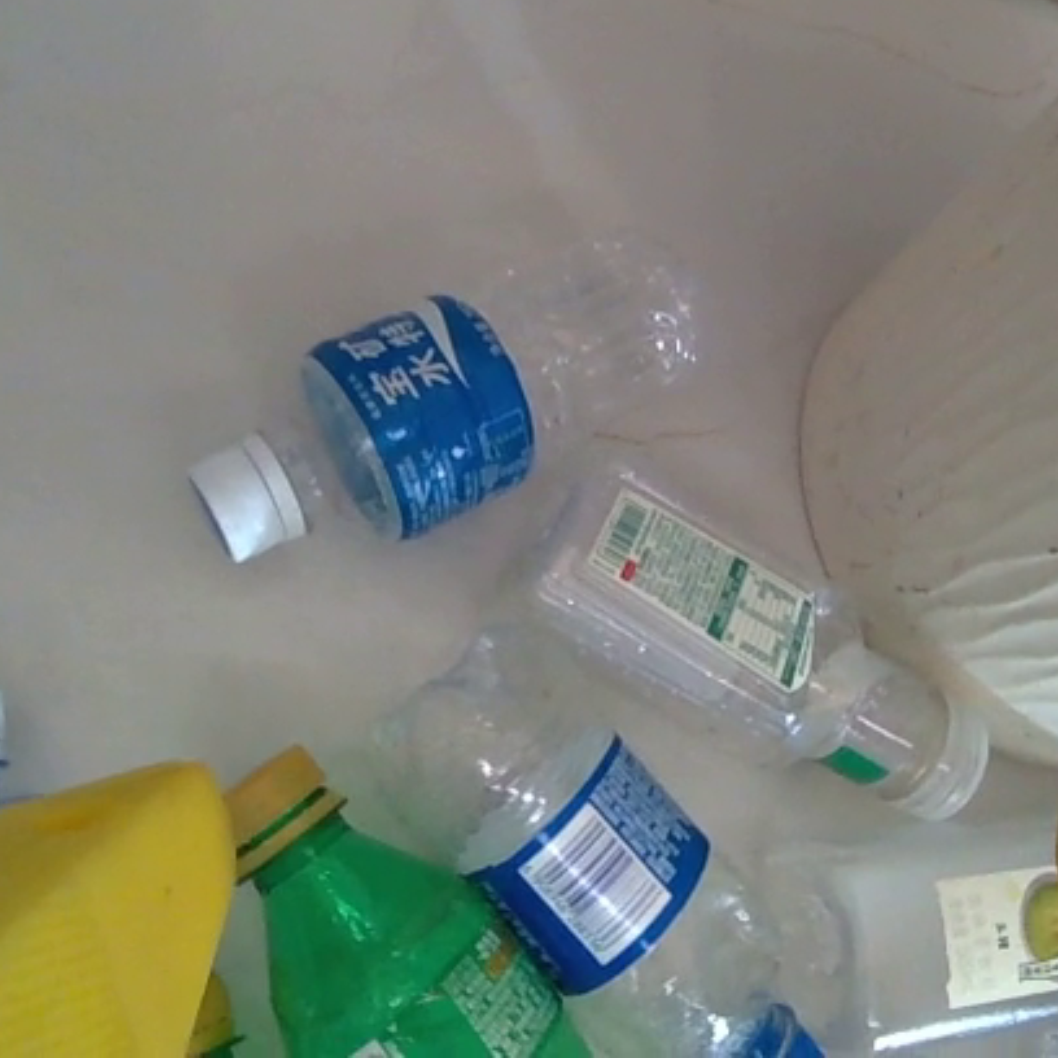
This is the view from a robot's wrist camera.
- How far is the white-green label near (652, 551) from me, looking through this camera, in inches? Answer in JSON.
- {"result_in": 11.3}
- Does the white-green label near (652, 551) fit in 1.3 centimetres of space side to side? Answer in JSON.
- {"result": false}
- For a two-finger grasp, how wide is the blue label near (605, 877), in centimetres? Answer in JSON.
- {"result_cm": 5.1}
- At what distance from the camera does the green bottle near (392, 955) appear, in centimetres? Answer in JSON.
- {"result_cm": 23.5}
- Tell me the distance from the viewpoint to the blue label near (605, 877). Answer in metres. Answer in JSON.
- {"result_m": 0.257}
